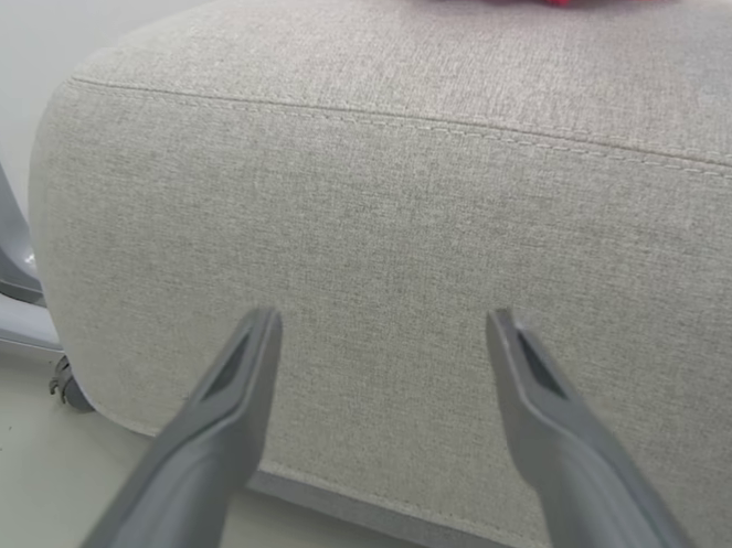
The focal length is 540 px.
How far from the camera would you say pixel (527, 532) is? No need to be exact. -> 11 inches from the camera.
How far does the camera sit from pixel (4, 479)? No need to be exact. -> Approximately 18 inches.
Which of the two, pixel (193, 82) or pixel (415, 181), is further from the camera? -> Pixel (193, 82), I'd say.
Estimate the distance between the camera and pixel (284, 476). No need to be exact. -> Roughly 13 inches.
Which has the larger distance to the camera, pixel (106, 244) or pixel (502, 173)? -> The more distant is pixel (106, 244).
